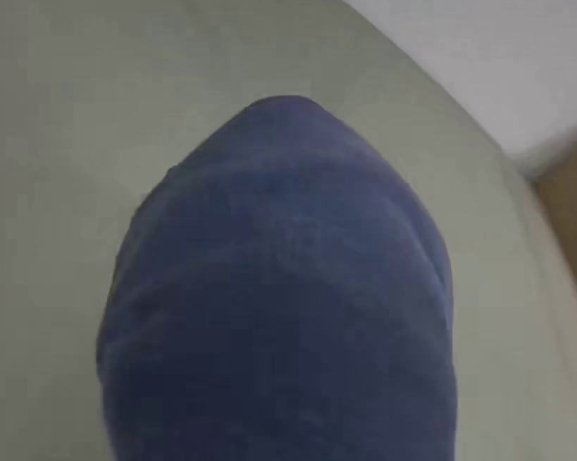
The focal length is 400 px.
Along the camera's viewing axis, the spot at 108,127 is 23.6 centimeters out.
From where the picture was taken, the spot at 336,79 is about 50.8 centimeters away.
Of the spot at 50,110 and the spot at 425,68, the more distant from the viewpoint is the spot at 425,68.
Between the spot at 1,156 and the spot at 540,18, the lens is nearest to the spot at 1,156.
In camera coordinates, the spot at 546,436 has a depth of 35.0 centimeters.
